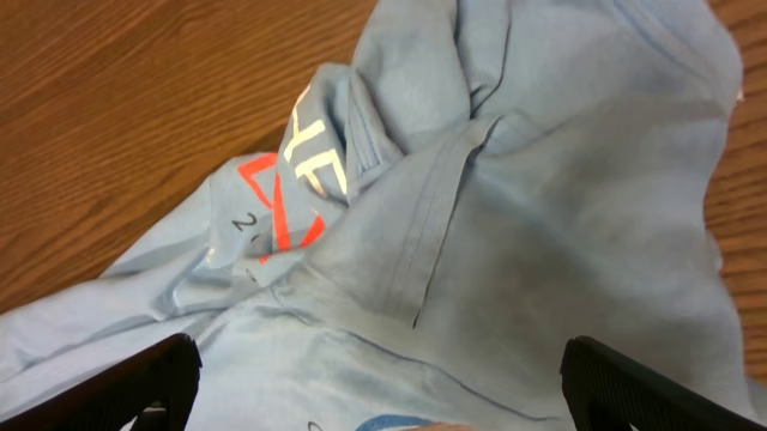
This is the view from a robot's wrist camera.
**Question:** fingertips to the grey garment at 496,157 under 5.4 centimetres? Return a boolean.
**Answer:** False

